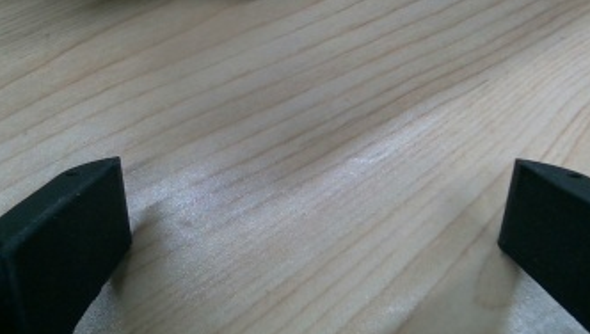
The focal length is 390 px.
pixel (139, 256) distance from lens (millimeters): 120
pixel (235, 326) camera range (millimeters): 118
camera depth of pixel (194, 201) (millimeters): 136
